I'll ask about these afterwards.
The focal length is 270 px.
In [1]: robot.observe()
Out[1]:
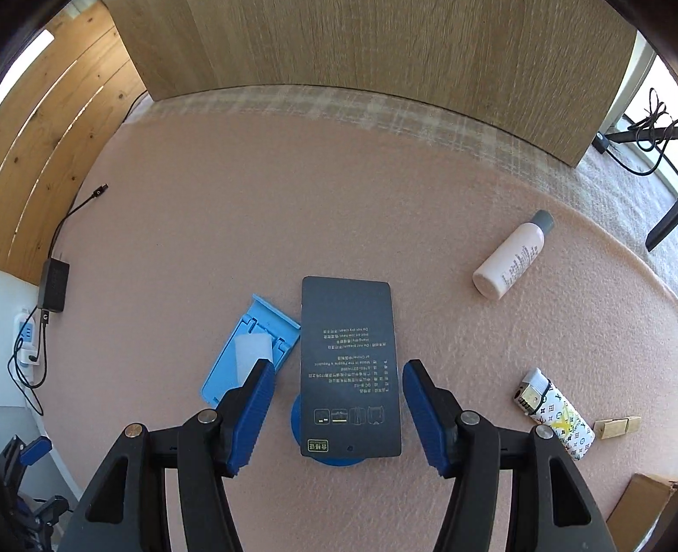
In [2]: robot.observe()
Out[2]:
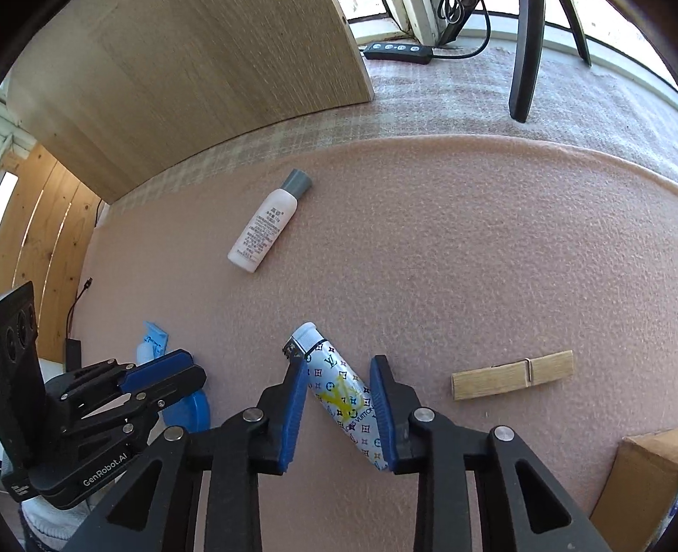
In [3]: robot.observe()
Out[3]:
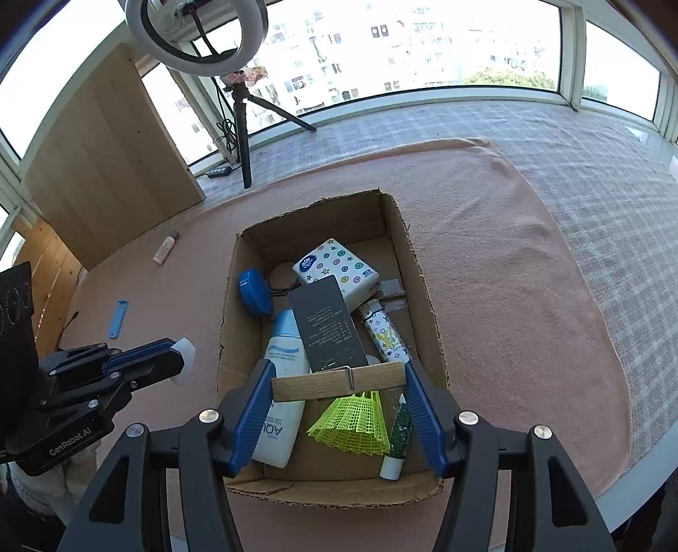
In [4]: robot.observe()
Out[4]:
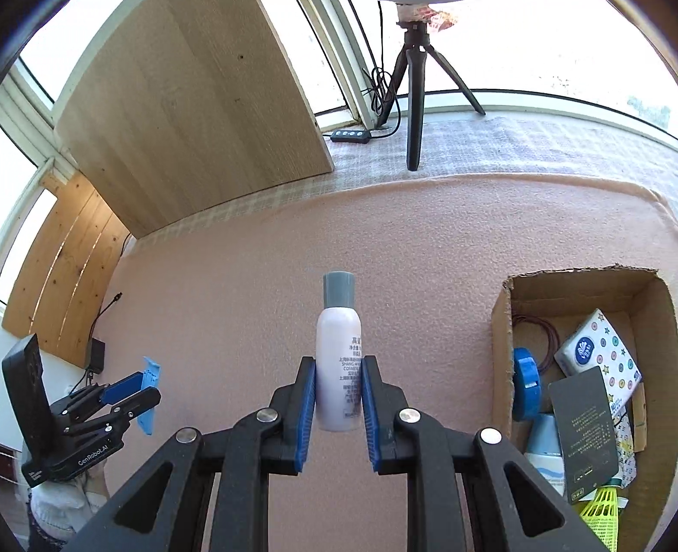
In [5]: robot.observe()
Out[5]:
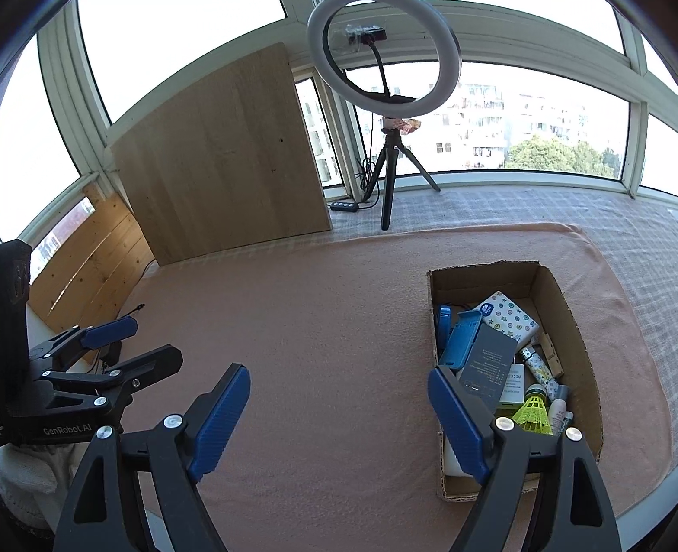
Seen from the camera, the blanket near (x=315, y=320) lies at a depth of 38.5 centimeters.
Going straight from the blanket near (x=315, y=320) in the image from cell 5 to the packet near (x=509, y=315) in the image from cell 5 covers 26.5 centimeters.
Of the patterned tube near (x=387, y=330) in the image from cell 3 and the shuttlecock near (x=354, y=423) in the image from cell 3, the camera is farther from the patterned tube.
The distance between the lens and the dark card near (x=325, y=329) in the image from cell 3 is 21.9 centimeters.
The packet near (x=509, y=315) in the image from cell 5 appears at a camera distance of 26.5 centimeters.
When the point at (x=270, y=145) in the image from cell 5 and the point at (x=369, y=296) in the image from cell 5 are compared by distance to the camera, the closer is the point at (x=369, y=296) in the image from cell 5.
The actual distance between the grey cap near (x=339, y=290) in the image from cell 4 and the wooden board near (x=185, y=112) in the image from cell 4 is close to 37.5 centimeters.
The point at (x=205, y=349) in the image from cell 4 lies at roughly 28.3 centimeters from the camera.
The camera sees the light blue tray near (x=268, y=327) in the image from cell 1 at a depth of 14.8 centimeters.
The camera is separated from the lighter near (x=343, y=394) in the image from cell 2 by 11.1 centimeters.
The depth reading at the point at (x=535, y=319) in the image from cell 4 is 17.0 centimeters.
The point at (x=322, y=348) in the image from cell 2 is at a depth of 12.2 centimeters.
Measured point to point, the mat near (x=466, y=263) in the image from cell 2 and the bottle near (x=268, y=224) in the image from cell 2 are 11.2 centimeters apart.
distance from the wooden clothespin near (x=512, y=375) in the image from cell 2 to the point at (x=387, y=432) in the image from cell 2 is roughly 6.1 centimeters
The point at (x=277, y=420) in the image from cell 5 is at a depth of 28.5 centimeters.
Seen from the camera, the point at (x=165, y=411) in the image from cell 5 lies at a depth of 32.4 centimeters.
